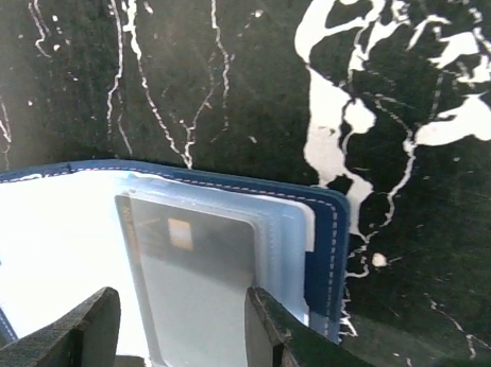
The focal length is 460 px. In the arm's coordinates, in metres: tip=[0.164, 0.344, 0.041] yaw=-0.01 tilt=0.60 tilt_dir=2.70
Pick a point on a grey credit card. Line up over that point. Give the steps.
Grey credit card: pixel (190, 246)
Where the gripper would land: (202, 271)
Gap right in the image: about -0.004 m
Gap up in the image: about 0.009 m
Image right, in the arm's axes = (cos(yaw), sin(yaw)) = (cos(-0.01), sin(-0.01)) = (1.000, -0.010)
Image up, in the arm's axes = (-sin(yaw), cos(yaw)) = (0.010, 1.000)
Move = gap right * image right + gap up * image up = -0.004 * (1.000, -0.010) + 0.009 * (0.010, 1.000) = (-0.004, 0.009) m
Target = tip + move = (0.164, 0.344) + (-0.004, 0.009) = (0.160, 0.353) m
Length of the move = sqrt((-0.004)^2 + 0.009^2) = 0.010 m
Lined up before the move (within 0.02 m)? 0.010 < 0.02, so yes
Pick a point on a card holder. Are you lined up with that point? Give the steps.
Card holder: pixel (229, 233)
Where the gripper would land: (202, 271)
Gap right in the image: about 0.009 m
Gap up in the image: about 0.019 m
Image right, in the arm's axes = (cos(yaw), sin(yaw)) = (cos(-0.01), sin(-0.01)) = (1.000, -0.010)
Image up, in the arm's axes = (-sin(yaw), cos(yaw)) = (0.010, 1.000)
Move = gap right * image right + gap up * image up = 0.009 * (1.000, -0.010) + 0.019 * (0.010, 1.000) = (0.009, 0.019) m
Target = tip + move = (0.164, 0.344) + (0.009, 0.019) = (0.173, 0.363) m
Length of the move = sqrt(0.009^2 + 0.019^2) = 0.021 m
Lined up (within 0.02 m)? 0.021 >= 0.02, so no
